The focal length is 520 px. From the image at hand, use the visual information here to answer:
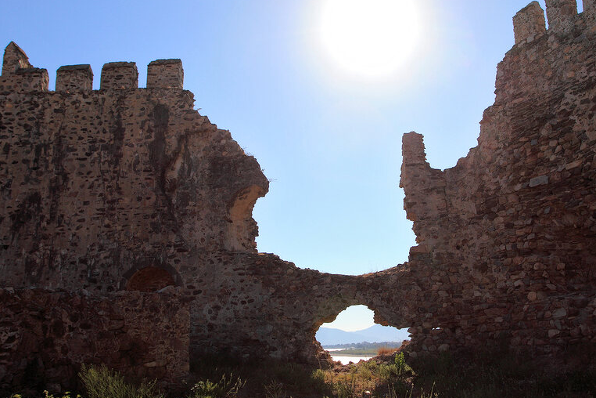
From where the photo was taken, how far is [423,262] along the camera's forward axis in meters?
10.2

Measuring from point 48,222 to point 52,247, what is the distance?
0.61 metres

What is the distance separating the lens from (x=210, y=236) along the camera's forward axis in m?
11.7

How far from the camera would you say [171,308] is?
300 inches

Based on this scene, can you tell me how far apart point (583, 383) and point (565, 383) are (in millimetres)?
237

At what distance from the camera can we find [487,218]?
954 centimetres

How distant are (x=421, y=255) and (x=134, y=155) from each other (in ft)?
23.1

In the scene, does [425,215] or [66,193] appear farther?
[66,193]

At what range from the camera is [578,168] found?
8.26 metres

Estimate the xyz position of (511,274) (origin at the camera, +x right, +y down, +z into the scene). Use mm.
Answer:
(3790, 1344, 8913)

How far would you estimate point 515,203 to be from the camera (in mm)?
9111

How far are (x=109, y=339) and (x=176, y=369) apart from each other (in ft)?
3.54

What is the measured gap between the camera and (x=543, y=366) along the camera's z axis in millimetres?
7812

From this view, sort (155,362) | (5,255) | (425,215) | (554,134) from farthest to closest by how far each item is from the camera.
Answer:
(5,255)
(425,215)
(554,134)
(155,362)

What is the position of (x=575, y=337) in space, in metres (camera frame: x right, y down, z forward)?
(4.33, 2.16, 7.72)

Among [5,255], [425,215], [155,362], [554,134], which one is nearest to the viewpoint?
[155,362]

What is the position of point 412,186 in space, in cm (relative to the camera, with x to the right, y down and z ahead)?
(240, -25, 1068)

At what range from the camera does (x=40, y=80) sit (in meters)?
13.5

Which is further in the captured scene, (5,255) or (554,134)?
(5,255)

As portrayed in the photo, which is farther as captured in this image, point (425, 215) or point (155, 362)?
point (425, 215)

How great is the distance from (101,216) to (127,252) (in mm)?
1060

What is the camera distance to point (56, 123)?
1300 cm

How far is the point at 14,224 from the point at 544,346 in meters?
11.4
